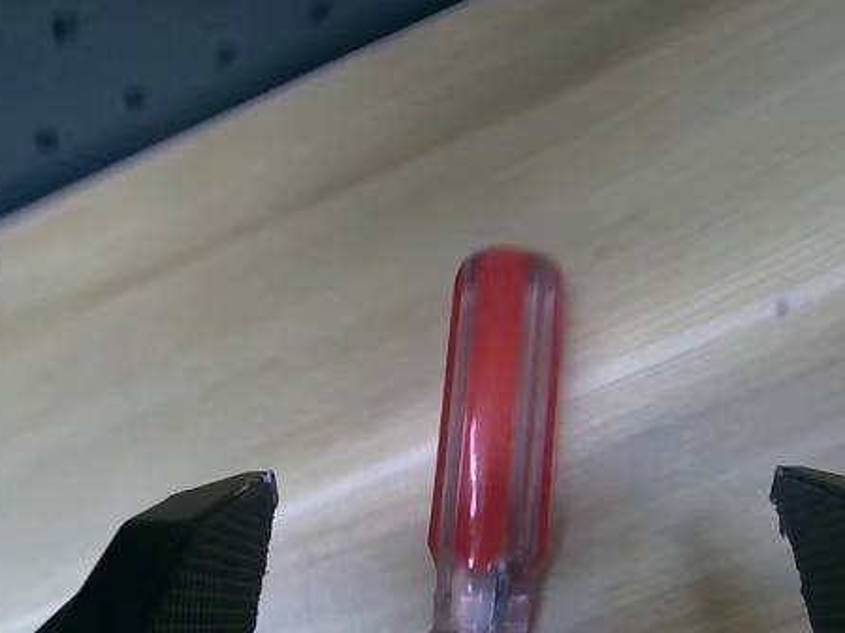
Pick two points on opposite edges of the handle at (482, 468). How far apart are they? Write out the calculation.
Real span ≈ 2.3 cm
Endpoints: (438, 465), (552, 475)
Span in the image = √((552 − 438)² + (475 − 465)²) = 114 px
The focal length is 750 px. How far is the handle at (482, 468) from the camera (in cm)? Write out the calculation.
Distance from the camera = focal length × real span ÷ span in the image = 750 × 2.3 ÷ 114 = 15.1 cm
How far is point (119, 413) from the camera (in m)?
0.183
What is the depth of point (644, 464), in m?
0.153
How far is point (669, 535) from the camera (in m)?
0.149
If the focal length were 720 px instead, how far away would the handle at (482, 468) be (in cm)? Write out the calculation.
Distance from the camera = focal length × real span ÷ span in the image = 720 × 2.3 ÷ 114 = 14.5 cm
